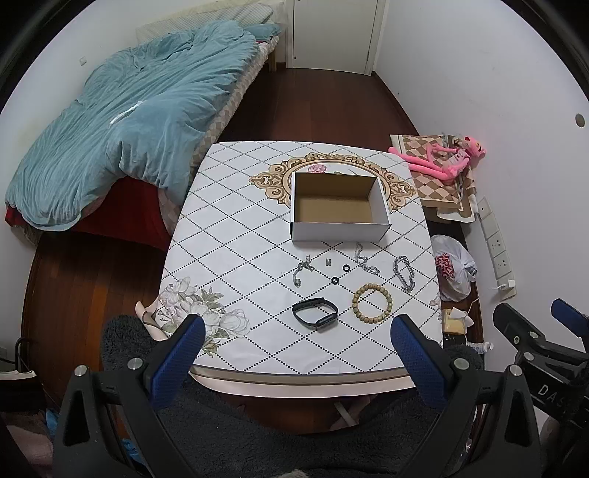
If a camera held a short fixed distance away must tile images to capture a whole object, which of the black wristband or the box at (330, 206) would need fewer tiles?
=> the black wristband
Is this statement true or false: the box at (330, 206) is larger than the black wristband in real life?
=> true
